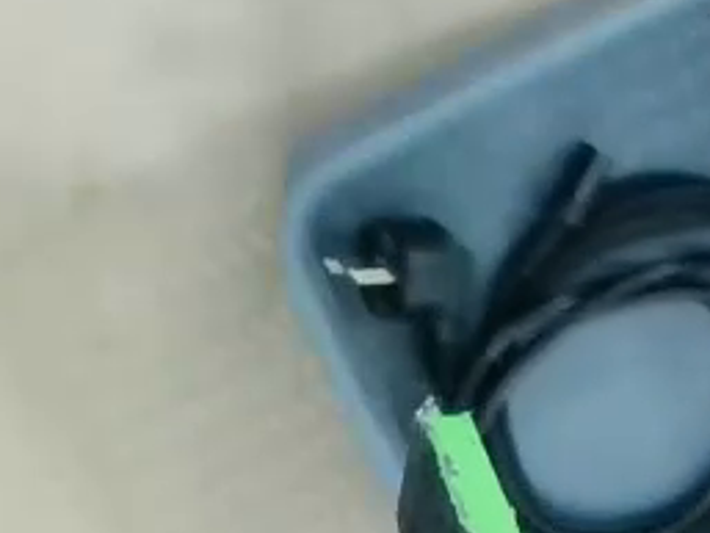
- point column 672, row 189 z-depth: 15.0 inches
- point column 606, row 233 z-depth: 14.9 inches
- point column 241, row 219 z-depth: 14.7 inches
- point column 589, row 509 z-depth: 16.7 inches
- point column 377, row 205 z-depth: 14.8 inches
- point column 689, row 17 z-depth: 14.9 inches
